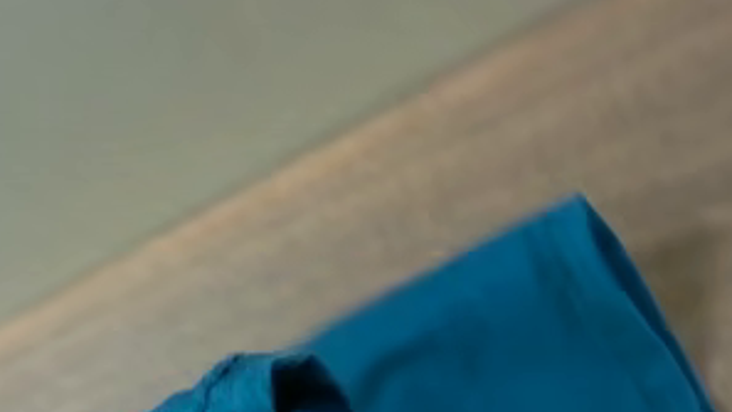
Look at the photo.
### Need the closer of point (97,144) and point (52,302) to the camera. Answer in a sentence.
Point (97,144) is closest.

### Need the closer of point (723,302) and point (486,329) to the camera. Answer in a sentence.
Point (723,302) is closest.

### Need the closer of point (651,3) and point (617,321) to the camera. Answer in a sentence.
Point (617,321) is closest.

